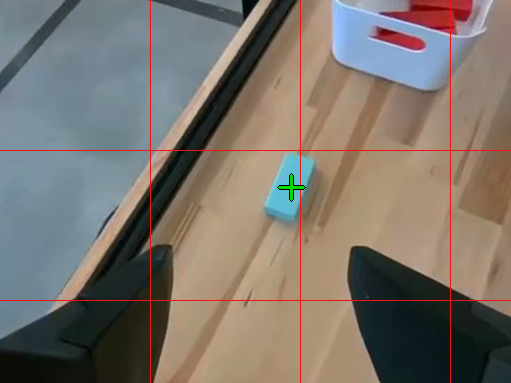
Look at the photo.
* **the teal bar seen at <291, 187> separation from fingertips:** 27.1 centimetres.
